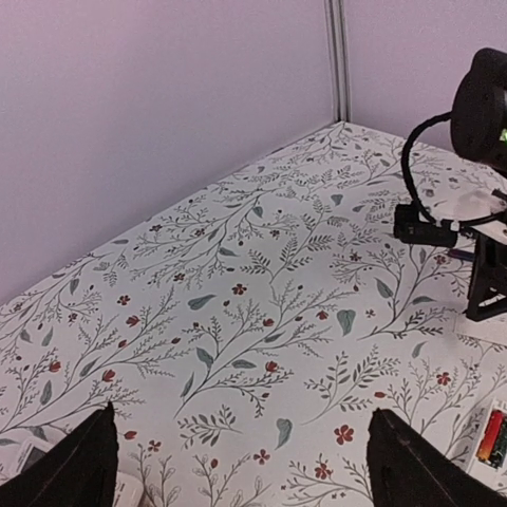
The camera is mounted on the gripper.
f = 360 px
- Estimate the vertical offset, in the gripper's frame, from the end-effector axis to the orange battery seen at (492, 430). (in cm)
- 12.8 centimetres down.
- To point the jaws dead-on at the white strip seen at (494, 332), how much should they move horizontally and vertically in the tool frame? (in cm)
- 25.2 centimetres to the right, 11.4 centimetres down.
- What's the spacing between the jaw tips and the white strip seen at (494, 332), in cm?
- 32.4 centimetres.
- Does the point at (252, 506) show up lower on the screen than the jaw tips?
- Yes.
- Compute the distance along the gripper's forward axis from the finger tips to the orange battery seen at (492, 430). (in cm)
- 6.5 centimetres.
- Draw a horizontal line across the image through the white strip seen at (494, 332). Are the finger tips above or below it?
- Below.
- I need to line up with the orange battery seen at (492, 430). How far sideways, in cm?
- 19.3 centimetres to the right.
